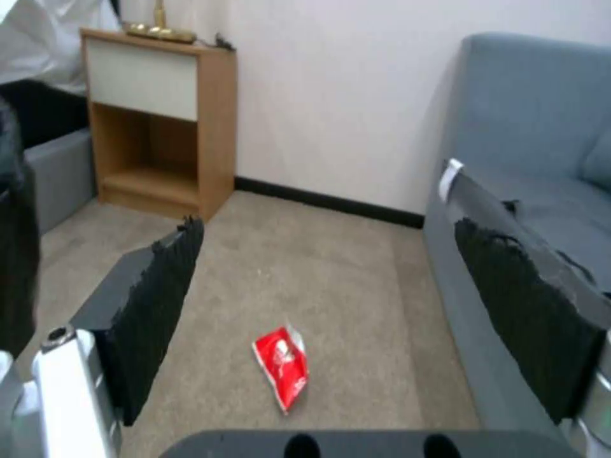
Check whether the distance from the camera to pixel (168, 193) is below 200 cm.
yes
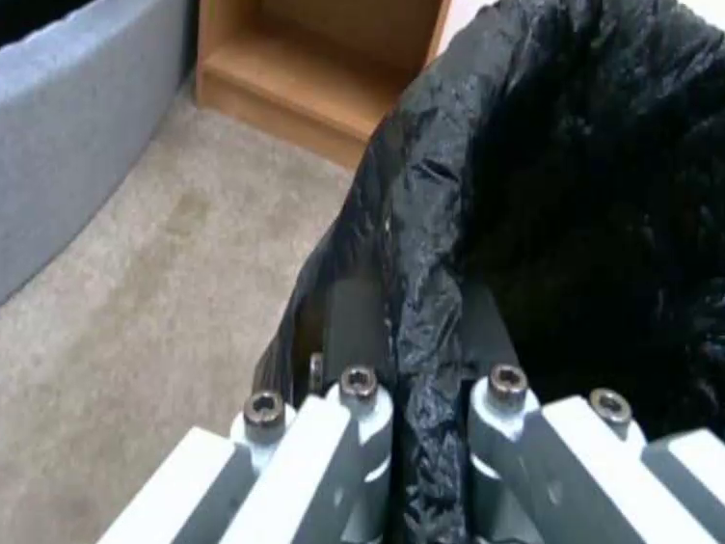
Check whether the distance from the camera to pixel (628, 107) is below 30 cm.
yes
